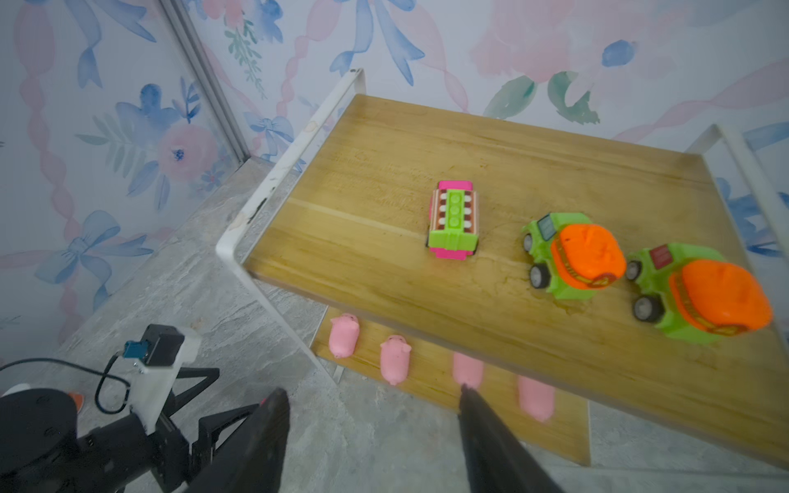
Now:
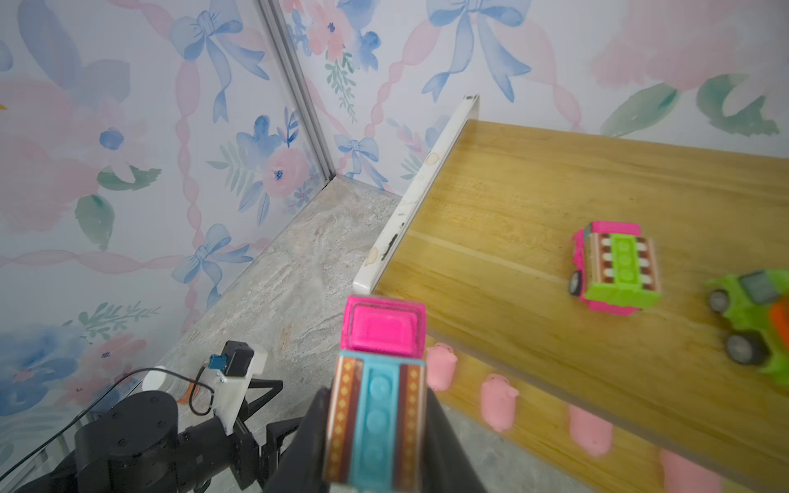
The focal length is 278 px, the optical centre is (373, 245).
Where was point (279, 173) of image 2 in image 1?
[179, 152]
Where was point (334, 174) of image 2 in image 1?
[249, 156]
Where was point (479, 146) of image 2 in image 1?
[364, 119]
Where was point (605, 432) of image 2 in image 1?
[478, 369]
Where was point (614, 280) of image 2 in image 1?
[444, 227]
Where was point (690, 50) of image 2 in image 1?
[540, 49]
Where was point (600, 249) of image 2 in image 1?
[439, 202]
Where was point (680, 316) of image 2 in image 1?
[503, 257]
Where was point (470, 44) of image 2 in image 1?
[370, 23]
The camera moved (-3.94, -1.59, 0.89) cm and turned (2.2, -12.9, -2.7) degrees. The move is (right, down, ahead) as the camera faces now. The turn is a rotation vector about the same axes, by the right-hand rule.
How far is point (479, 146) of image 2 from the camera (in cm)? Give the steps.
Match in image 1: (364, 119)
Lens distortion: small
Corrected for the turn = (364, 119) rotated by (-2.2, 12.9, 2.7) degrees = (433, 130)
Shift in x = 433 - 479 = -46 px
Pixels from centre = 433 - 373 = 60 px
Depth = (focal length · move right - pixels from centre · move ahead) / shift = (278 · (-3.94) - 60 · 0.89) / (-46) = (-1095.32 - 53.4) / (-46) = -1148.72 / (-46) = 25.0 cm
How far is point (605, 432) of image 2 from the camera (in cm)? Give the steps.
Match in image 1: (478, 369)
Lens distortion: small, but non-square pixels can throw off triangulation
Estimated depth ≈ 23.3 cm
